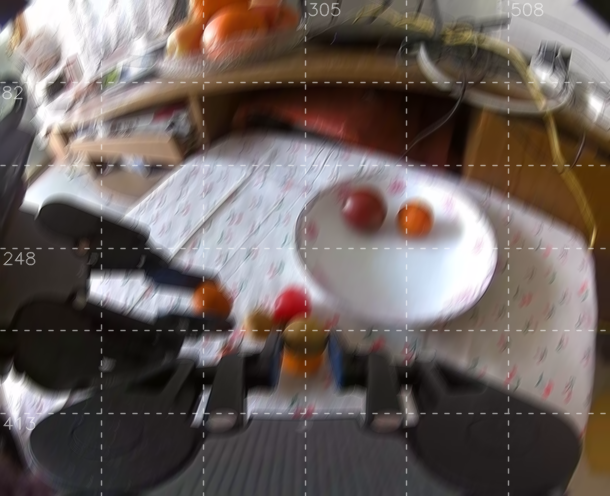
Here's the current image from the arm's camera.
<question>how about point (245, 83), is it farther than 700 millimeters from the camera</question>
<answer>no</answer>
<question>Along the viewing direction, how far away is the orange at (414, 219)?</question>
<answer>around 242 millimeters</answer>
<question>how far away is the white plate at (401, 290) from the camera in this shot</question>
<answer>around 227 millimeters</answer>
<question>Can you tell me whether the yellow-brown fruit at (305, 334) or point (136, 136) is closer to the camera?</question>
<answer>the yellow-brown fruit at (305, 334)</answer>
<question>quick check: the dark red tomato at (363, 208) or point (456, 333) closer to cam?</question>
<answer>point (456, 333)</answer>
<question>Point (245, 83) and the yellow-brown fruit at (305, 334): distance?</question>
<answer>around 330 millimeters</answer>
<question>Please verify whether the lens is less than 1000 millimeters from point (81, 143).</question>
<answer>yes</answer>
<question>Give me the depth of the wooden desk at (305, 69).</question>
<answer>around 259 millimeters</answer>
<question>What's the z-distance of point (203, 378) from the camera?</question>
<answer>around 88 millimeters</answer>
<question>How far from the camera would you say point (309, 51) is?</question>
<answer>around 300 millimeters</answer>
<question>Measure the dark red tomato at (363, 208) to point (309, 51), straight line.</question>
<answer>around 250 millimeters</answer>
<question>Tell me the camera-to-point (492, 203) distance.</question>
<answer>around 267 millimeters</answer>
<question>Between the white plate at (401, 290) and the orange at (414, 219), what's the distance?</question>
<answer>around 68 millimeters</answer>
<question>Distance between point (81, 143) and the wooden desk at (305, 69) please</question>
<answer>around 745 millimeters</answer>
